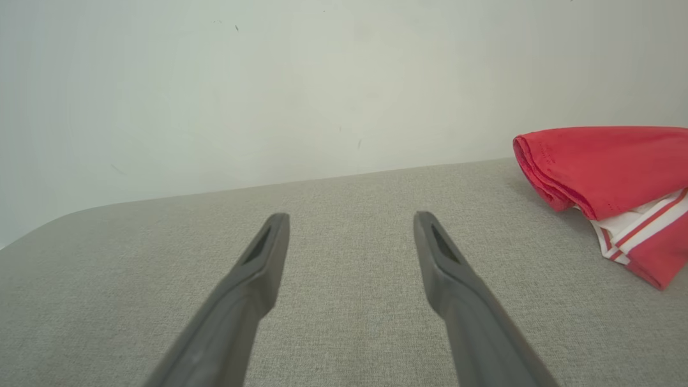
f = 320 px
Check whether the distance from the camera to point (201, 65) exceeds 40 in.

No

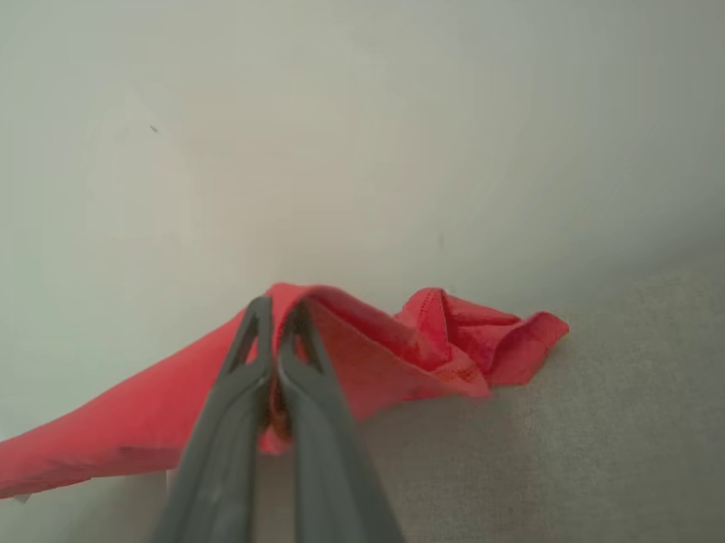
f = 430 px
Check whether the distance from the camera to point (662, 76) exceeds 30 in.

No

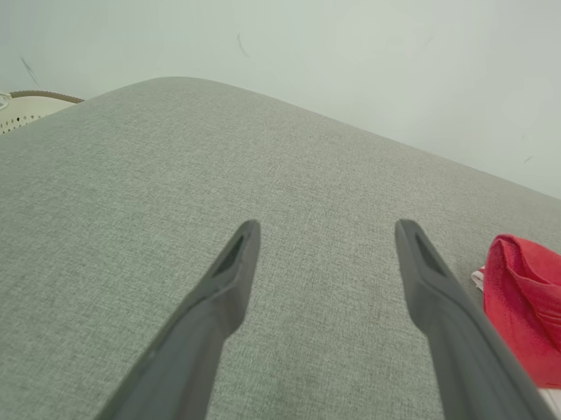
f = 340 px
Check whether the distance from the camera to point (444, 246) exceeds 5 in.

Yes

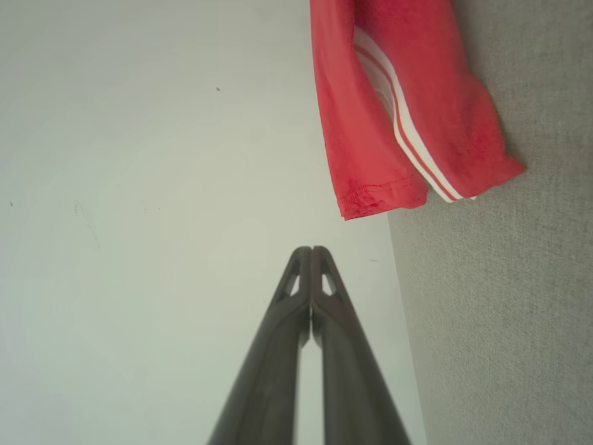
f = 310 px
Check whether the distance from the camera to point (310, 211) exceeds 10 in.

Yes

